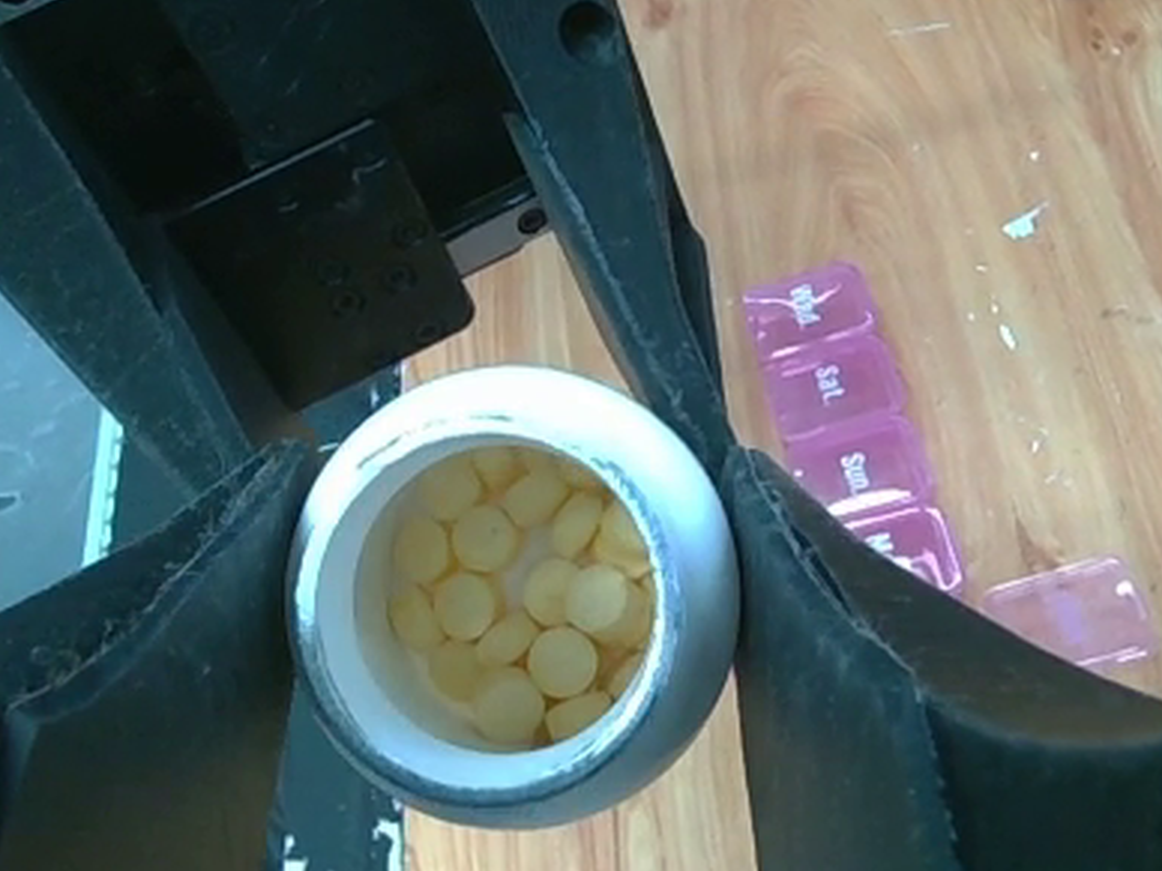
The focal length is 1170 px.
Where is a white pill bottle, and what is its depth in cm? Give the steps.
Pixel: (414, 743)
Edges: (513, 366), (513, 827)
Size in the image = 827 - 366 = 461 px
True size ≈ 4.8 cm
Distance = focal length · true size / size in the image = 1170 · 4.8 / 461 = 12.2 cm
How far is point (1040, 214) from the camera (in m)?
0.390
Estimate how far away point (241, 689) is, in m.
0.111
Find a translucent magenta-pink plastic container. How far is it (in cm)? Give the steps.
Pixel: (822, 303)
Edges: (751, 325), (866, 293)
Size in the image = √((866 - 751)² + (325 - 293)²) = 119 px
True size ≈ 3.8 cm
Distance = focal length · true size / size in the image = 1170 · 3.8 / 119 = 37.4 cm
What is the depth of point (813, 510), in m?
0.120
